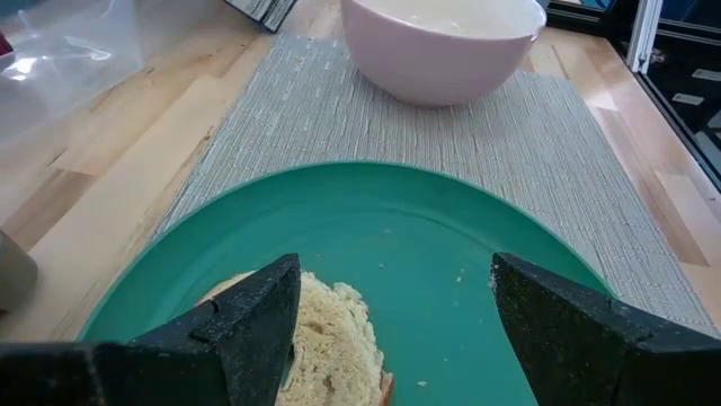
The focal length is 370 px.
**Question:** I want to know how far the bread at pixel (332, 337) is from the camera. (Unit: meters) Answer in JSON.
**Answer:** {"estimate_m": 0.163}

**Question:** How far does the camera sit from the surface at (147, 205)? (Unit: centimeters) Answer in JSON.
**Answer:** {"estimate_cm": 23.6}

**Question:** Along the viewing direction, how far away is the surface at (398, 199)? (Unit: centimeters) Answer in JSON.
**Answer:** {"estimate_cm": 24.0}

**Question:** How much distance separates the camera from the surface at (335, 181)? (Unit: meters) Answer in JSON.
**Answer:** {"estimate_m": 0.231}

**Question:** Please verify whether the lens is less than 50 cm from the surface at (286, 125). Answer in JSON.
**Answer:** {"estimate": true}

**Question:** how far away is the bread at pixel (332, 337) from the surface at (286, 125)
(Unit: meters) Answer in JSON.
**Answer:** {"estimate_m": 0.203}

